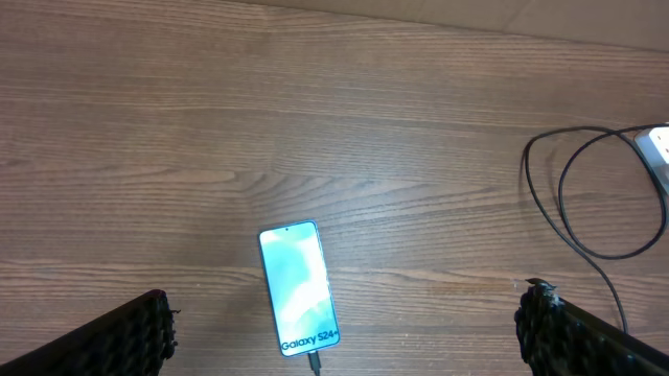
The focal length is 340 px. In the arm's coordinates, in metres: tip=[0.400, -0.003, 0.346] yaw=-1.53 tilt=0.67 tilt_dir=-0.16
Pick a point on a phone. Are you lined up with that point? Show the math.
Phone: pixel (291, 251)
Going straight down, the gripper lands at: (292, 267)
Gap right in the image ≈ -0.002 m
Gap up in the image ≈ 0.020 m
Image right, in the arm's axes = (cos(yaw), sin(yaw)) = (cos(-1.53), sin(-1.53)) = (0.041, -0.999)
Image up, in the arm's axes = (-sin(yaw), cos(yaw)) = (0.999, 0.041)
Move = gap right × image right + gap up × image up = -0.002 × (0.041, -0.999) + 0.020 × (0.999, 0.041) = (0.020, 0.003) m
Target = tip + move = (0.400, -0.003) + (0.020, 0.003) = (0.420, 0.000) m
Length of the move = √(0.020² + 0.003²) = 0.02022 m
Lined up (within 0.02 m)? 0.02022 ≥ 0.02, so no
